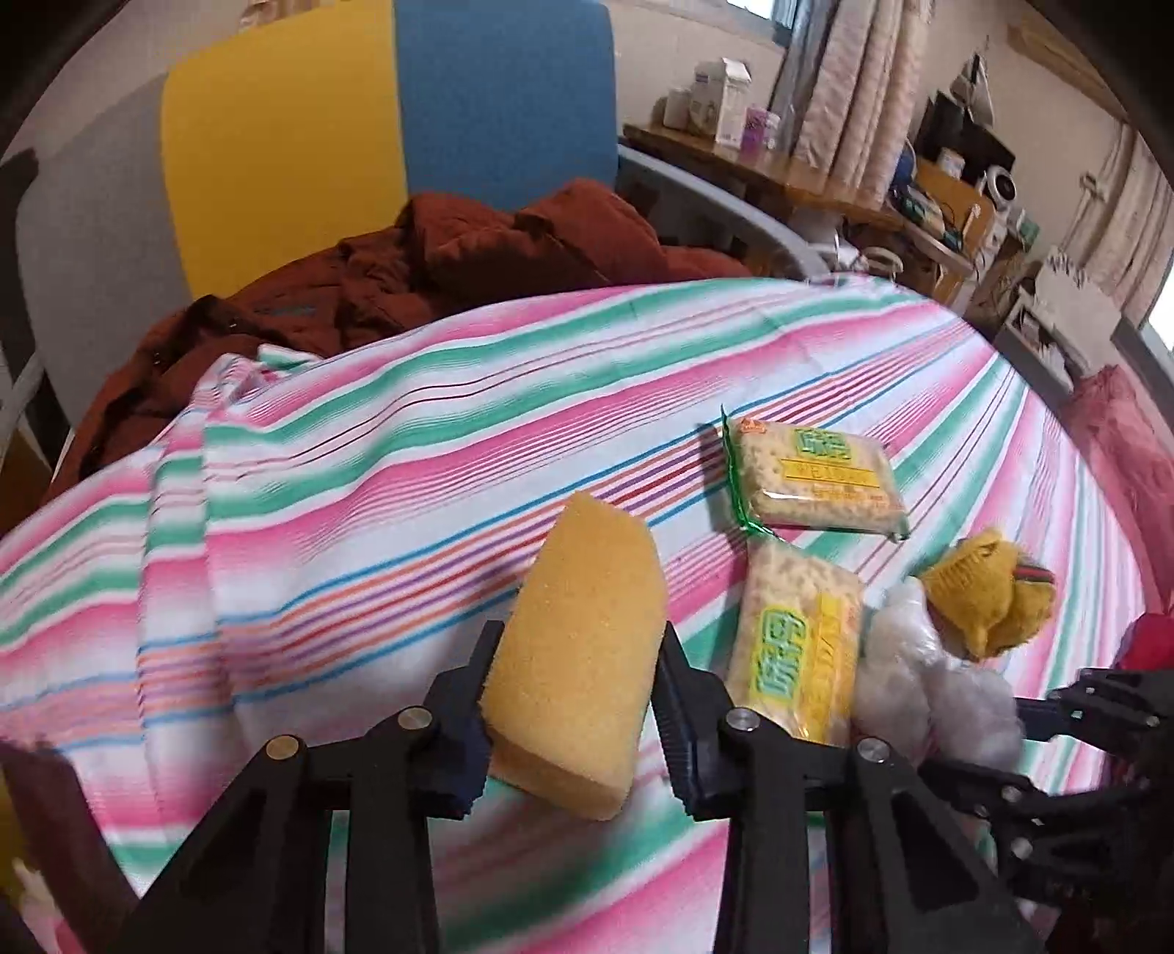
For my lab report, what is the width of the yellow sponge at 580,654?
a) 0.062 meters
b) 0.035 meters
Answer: b
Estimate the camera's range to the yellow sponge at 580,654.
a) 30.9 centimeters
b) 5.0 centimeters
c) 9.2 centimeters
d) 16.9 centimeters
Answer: c
